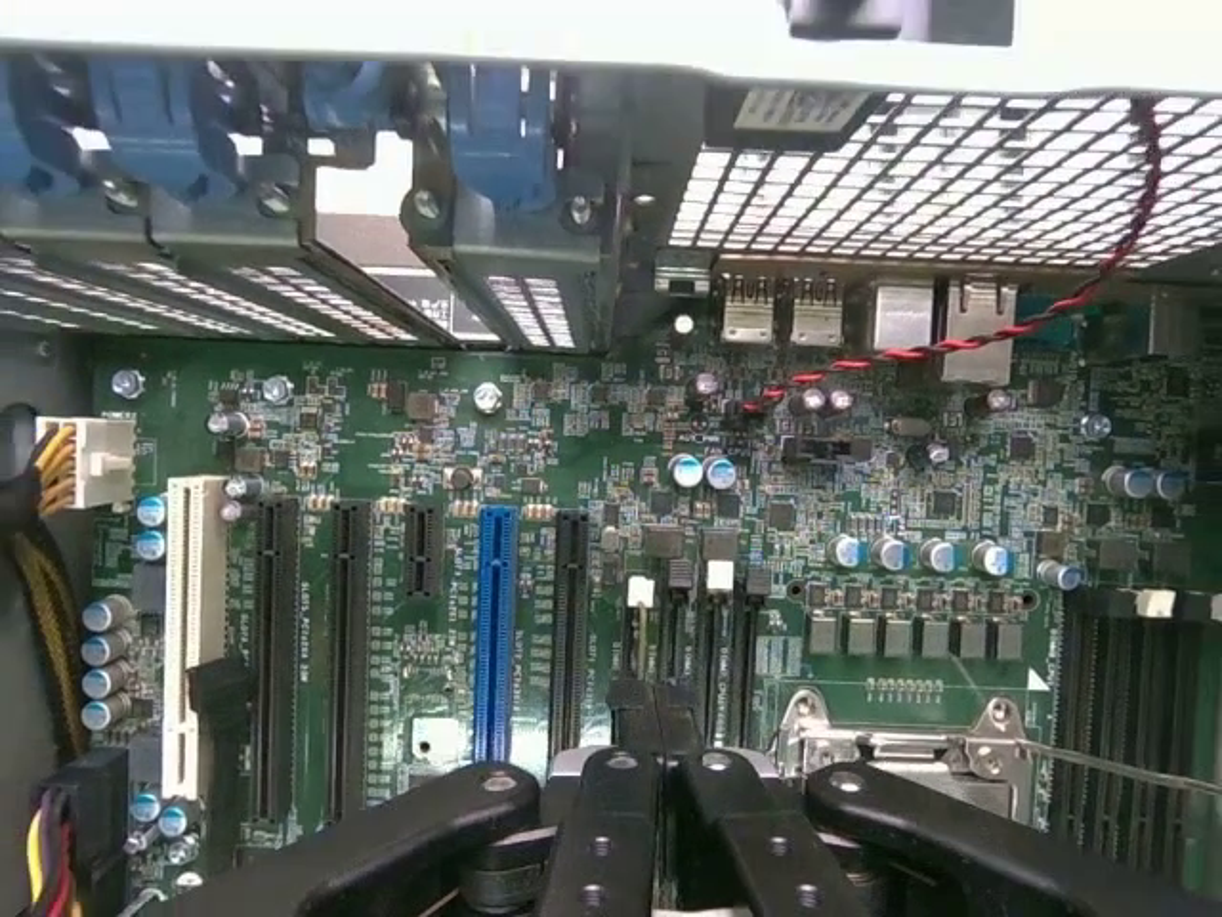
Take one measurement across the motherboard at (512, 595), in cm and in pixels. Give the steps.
Actual span: about 30.6 cm
Opposite edges: (137, 613), (1208, 563)
Span in pixels = sqrt((1208 - 137)^2 + (613 - 563)^2) = 1072 px
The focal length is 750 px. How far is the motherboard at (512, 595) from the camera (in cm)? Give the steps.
Distance from the camera = focal length * actual span / span in pixels = 750 * 30.6 / 1072 = 21.4 cm
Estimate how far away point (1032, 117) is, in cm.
10.0
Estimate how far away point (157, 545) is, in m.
0.20
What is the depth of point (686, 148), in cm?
11.5
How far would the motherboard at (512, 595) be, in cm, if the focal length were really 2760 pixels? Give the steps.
Distance from the camera = focal length * actual span / span in pixels = 2760 * 30.6 / 1072 = 78.8 cm
